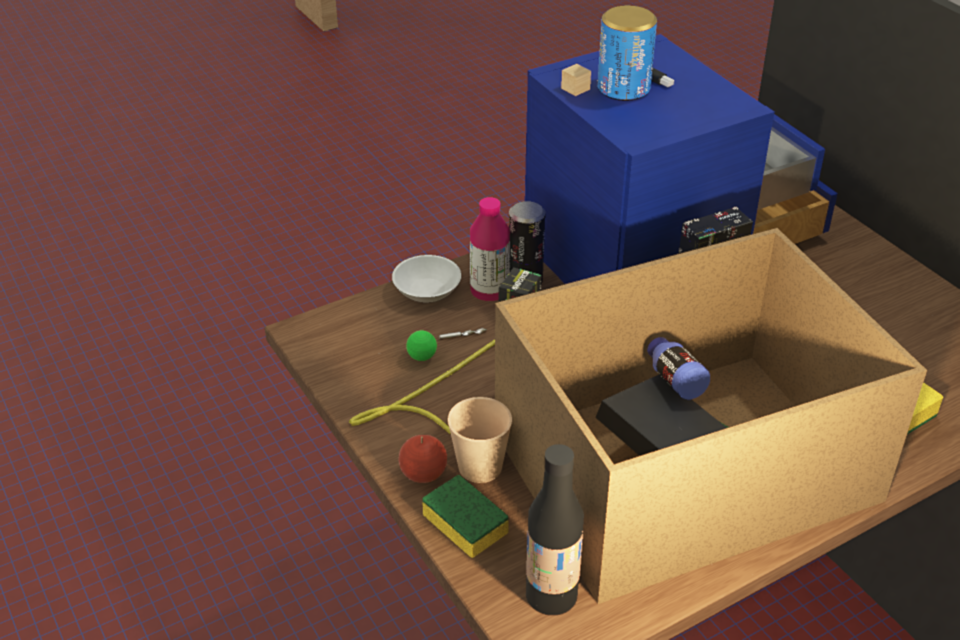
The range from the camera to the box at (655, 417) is 1.47 meters.
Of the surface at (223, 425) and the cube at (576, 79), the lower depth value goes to the cube at (576, 79).
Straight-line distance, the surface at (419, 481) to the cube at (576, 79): 0.59 meters.
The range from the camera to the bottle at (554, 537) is 1.27 meters.
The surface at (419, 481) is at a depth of 1.49 meters.
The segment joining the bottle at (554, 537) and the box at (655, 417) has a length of 0.26 meters.
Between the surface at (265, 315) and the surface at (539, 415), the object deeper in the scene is the surface at (265, 315).
